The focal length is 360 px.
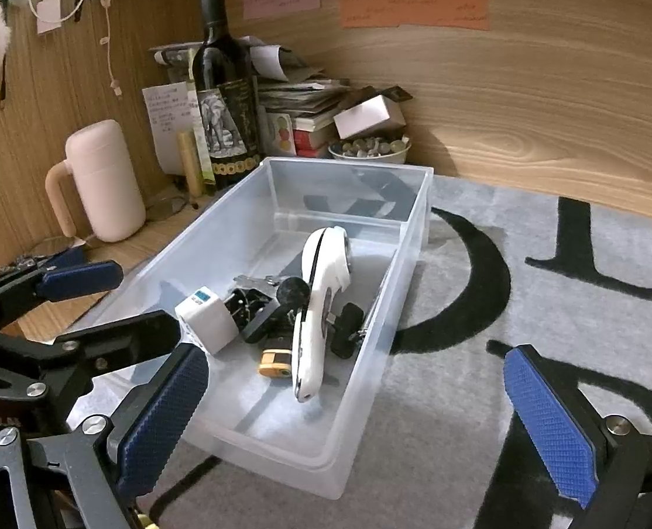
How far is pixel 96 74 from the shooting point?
379mm

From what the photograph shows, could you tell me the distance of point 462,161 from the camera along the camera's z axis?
0.458 m

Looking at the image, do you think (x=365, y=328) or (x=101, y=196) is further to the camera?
(x=101, y=196)

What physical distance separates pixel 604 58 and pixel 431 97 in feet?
0.796

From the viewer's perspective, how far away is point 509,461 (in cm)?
16.0

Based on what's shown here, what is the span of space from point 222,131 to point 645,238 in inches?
19.45

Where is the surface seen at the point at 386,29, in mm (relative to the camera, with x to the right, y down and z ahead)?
(76, -315, 405)

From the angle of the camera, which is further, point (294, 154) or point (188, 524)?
point (294, 154)

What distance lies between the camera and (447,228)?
35.0 centimetres

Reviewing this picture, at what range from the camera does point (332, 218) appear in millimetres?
356

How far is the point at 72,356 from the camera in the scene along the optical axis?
98 mm

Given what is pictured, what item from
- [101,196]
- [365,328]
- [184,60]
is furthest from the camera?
[184,60]

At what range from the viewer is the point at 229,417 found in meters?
0.209

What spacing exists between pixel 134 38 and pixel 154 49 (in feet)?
0.129

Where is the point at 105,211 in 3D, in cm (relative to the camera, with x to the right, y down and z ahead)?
(-28.4, -6.4, 39.7)

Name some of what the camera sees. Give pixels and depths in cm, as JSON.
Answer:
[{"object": "wine bottle", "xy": [220, 96], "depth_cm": 36.7}, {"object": "pink mug", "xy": [100, 183], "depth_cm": 37.7}, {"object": "grey mat", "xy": [568, 284], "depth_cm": 26.0}]

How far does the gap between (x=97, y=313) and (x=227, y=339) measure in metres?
0.166

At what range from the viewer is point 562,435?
6.3cm
